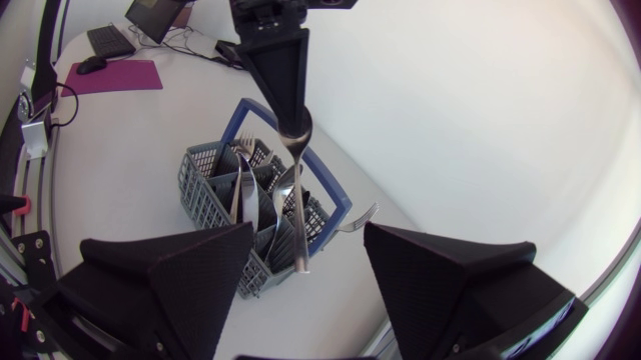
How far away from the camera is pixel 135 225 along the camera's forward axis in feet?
0.895

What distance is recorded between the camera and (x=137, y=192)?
0.313 m

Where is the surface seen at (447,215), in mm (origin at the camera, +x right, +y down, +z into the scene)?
(461, 160, 665)

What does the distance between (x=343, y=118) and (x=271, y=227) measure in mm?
649

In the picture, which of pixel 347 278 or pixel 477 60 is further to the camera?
pixel 477 60

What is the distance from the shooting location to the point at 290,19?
0.111 m

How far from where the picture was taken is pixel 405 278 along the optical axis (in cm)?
7.0

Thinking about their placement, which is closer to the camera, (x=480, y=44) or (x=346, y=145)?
(x=480, y=44)

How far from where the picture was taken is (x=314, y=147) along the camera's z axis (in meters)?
0.766

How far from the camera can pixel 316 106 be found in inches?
36.18

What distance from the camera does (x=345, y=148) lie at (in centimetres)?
87.2

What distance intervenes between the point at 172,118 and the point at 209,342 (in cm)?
57.3

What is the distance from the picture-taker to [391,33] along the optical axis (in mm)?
678

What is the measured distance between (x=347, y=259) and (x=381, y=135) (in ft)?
1.561

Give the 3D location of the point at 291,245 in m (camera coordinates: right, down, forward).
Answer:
(-0.027, 0.105, 0.298)

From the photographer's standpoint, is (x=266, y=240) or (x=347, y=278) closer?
(x=266, y=240)

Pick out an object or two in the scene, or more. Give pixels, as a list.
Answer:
- spoon (298, 200)

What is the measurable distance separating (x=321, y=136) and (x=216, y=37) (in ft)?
3.642
